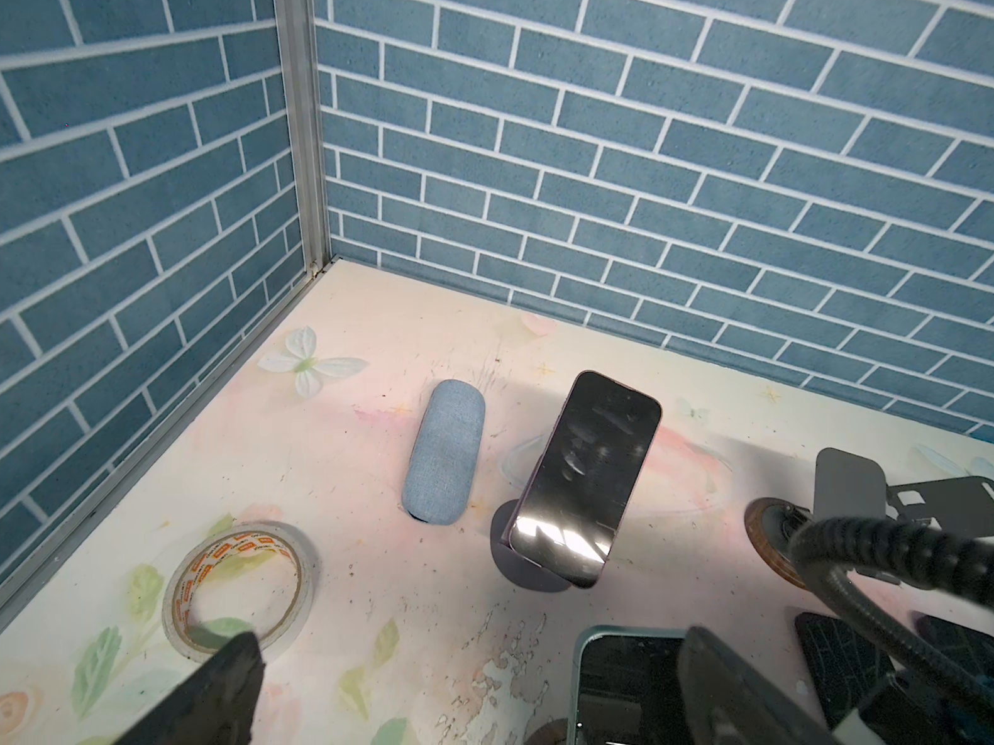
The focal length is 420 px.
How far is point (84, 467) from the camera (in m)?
0.384
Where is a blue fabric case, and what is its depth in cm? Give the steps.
Pixel: (439, 479)
Edges: (414, 445), (477, 459)
Size in pixels = √((477 - 414)² + (459 - 445)²) = 65 px
True size ≈ 6.0 cm
Depth = focal length · true size / size in pixels = 420 · 6.0 / 65 = 38.8 cm
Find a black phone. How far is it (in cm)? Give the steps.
Pixel: (565, 520)
Edges: (545, 567), (629, 388)
Size in pixels = √((629 - 545)² + (567 - 388)²) = 198 px
True size ≈ 14.4 cm
Depth = focal length · true size / size in pixels = 420 · 14.4 / 198 = 30.5 cm
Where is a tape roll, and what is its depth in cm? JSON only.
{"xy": [251, 539], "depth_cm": 33.0}
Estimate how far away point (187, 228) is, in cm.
42.5
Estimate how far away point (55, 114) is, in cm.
28.7
